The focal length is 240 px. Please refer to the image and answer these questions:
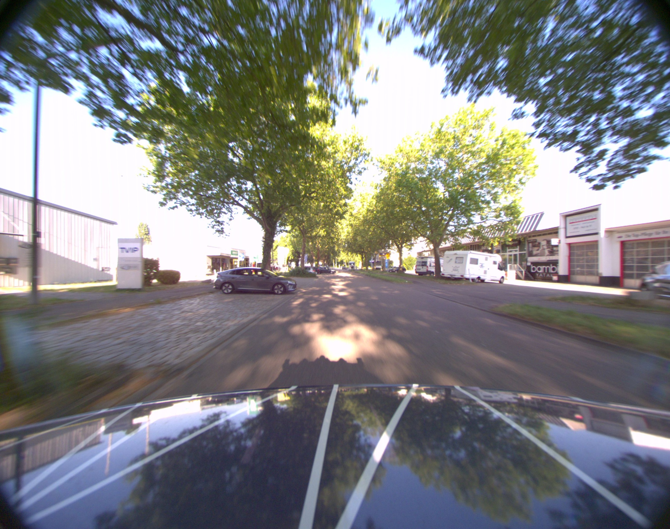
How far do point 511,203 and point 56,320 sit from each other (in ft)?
86.7

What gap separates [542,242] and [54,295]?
41.6 m

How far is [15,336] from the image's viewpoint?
9.88ft

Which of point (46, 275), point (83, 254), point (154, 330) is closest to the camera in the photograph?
point (154, 330)

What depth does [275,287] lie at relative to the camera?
41.4ft

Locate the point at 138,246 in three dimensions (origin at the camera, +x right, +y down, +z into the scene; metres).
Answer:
(-9.77, -1.01, 11.60)

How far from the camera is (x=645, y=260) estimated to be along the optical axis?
20.8 metres

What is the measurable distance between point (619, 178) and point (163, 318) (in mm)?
15555

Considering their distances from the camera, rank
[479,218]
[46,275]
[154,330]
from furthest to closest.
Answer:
1. [479,218]
2. [46,275]
3. [154,330]

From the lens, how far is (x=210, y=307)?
919 cm

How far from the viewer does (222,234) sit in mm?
18656

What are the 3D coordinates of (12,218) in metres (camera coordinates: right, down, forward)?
(-18.15, -2.69, 13.19)

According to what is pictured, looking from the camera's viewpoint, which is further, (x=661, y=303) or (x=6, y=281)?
(x=6, y=281)

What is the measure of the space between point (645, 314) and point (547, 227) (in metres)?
25.7

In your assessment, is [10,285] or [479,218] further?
[479,218]

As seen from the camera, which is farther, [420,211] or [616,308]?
[420,211]

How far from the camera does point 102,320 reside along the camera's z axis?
6754mm

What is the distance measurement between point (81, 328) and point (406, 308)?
949 cm

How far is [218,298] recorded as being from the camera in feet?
38.1

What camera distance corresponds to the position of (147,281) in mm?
13638

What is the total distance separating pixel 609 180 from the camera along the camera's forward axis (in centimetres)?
807

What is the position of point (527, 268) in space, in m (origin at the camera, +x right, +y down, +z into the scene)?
(24.58, 0.21, 30.21)

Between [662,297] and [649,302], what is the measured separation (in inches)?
43.8
